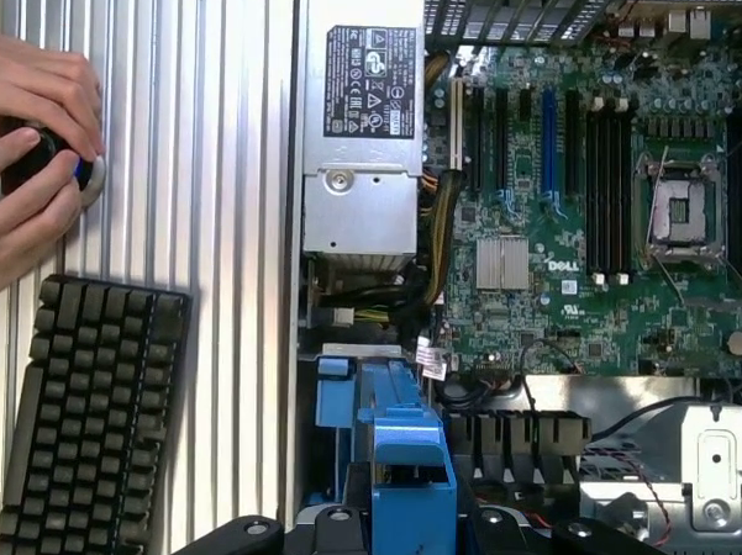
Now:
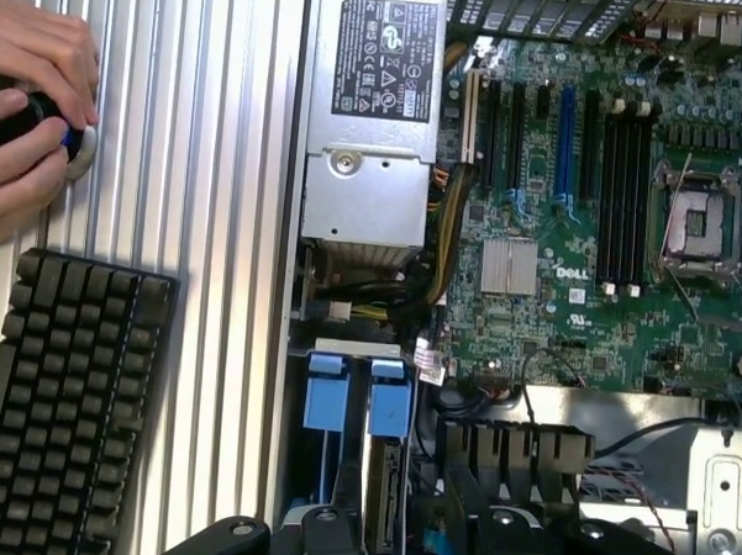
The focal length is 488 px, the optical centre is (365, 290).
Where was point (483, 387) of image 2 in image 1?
[484, 379]
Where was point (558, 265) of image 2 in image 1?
[549, 259]
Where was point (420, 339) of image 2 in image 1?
[421, 338]
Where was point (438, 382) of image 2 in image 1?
[441, 378]
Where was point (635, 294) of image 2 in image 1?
[624, 282]
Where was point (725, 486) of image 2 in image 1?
[716, 459]
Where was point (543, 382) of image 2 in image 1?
[542, 371]
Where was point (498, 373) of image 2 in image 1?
[498, 365]
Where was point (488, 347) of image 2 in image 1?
[487, 341]
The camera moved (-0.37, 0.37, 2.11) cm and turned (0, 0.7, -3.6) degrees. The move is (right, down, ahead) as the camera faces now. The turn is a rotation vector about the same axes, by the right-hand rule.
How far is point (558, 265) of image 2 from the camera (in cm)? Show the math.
In image 1: (549, 259)
Lens distortion: small
Corrected for the turn = (549, 259) rotated by (0, -0.7, 3.6) degrees = (544, 271)
Shift in x = 544 − 558 = -14 px
Pixels from centre = 544 − 365 = 179 px
Depth = (focal length × move right − pixels from centre × move ahead) / shift = (488 × (-0.37) − 179 × 2.11) / (-14) = (-180.56 − 377.69) / (-14) = -558.25 / (-14) = 39.9 cm
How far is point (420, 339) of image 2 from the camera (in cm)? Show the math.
In image 1: (421, 338)
Lens distortion: small
Corrected for the turn = (421, 338) rotated by (0, -0.7, 3.6) degrees = (412, 341)
Shift in x = 412 − 420 = -8 px, too small to triangulate
Depth by eye ≈ 32.9 cm
